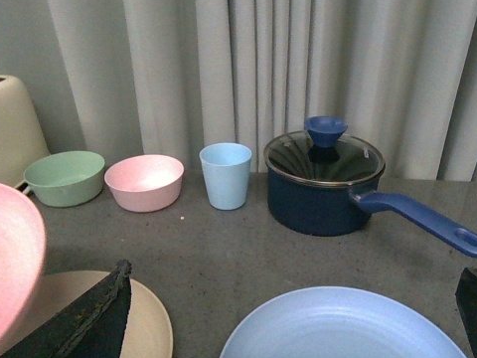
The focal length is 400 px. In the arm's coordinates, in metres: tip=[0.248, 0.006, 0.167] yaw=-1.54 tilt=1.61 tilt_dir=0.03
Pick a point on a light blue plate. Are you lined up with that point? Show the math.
Light blue plate: pixel (335, 355)
Going straight down, the gripper lands: below the picture
Error right in the picture ≈ 0.059 m
Error up in the picture ≈ 0.183 m
Picture right, in the arm's axes = (cos(yaw), sin(yaw)) = (cos(-1.54), sin(-1.54)) = (0.031, -1.000)
Picture up, in the arm's axes = (-sin(yaw), cos(yaw)) = (1.000, 0.031)
Move = error right * picture right + error up * picture up = 0.059 * (0.031, -1.000) + 0.183 * (1.000, 0.031) = (0.185, -0.053) m
Target = tip + move = (0.248, 0.006) + (0.185, -0.053) = (0.433, -0.047) m
Length of the move = sqrt(0.185^2 + (-0.053)^2) = 0.192 m
Lined up (within 0.02 m)? 0.192 >= 0.02, so no
